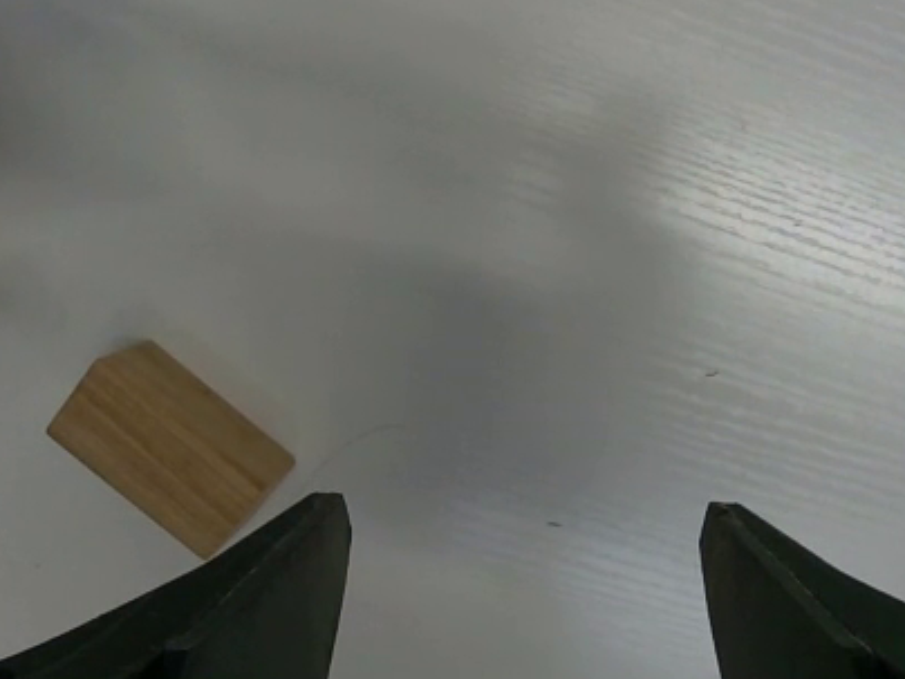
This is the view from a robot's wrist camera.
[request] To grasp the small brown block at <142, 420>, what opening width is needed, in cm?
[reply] 3.8
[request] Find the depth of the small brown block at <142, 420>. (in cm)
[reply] 24.7
